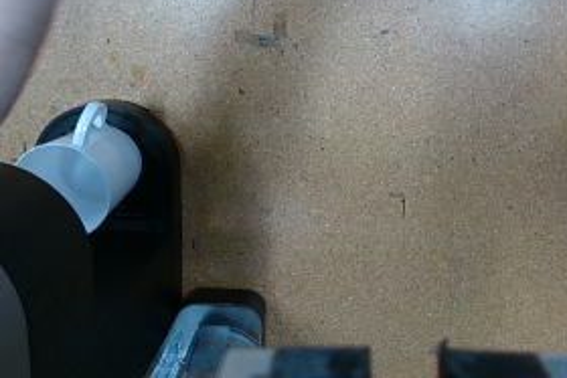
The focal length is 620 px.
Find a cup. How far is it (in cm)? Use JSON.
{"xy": [92, 164], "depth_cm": 45.1}
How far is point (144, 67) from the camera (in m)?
0.536
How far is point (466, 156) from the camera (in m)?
0.548
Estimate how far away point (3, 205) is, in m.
0.311
